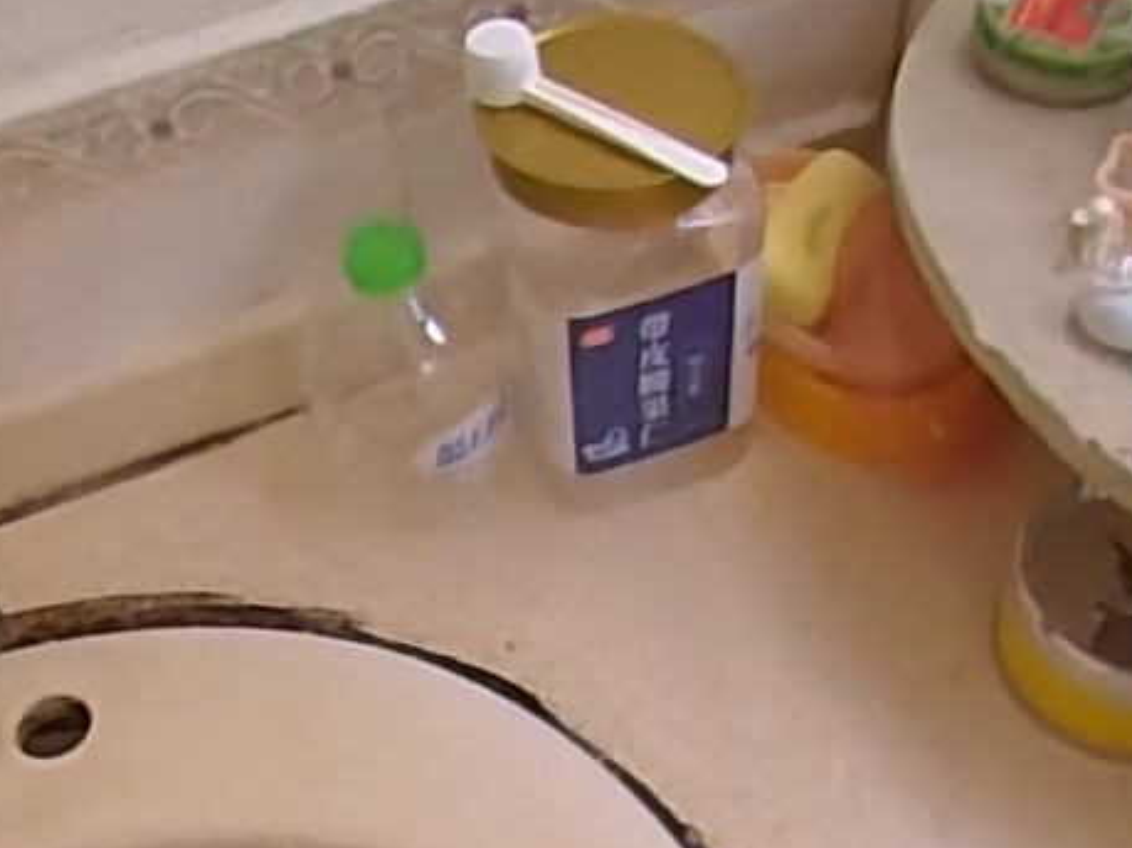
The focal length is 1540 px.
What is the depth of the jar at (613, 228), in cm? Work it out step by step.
Opposite edges: (592, 15), (681, 484)
Physical size across the view ≈ 19.2 cm
Size in pixels = √((681 − 592)² + (484 − 15)²) = 477 px
Distance from the camera = focal length × physical size ÷ size in pixels = 1540 × 19.2 ÷ 477 = 62.0 cm
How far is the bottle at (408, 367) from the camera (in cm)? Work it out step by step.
Opposite edges: (353, 225), (455, 508)
Physical size across the view ≈ 12.4 cm
Size in pixels = √((455 − 353)² + (508 − 225)²) = 301 px
Distance from the camera = focal length × physical size ÷ size in pixels = 1540 × 12.4 ÷ 301 = 63.4 cm
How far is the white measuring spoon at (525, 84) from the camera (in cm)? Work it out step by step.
Opposite edges: (464, 70), (728, 165)
Physical size across the view ≈ 9.9 cm
Size in pixels = √((728 − 464)² + (165 − 70)²) = 281 px
Distance from the camera = focal length × physical size ÷ size in pixels = 1540 × 9.9 ÷ 281 = 54.3 cm
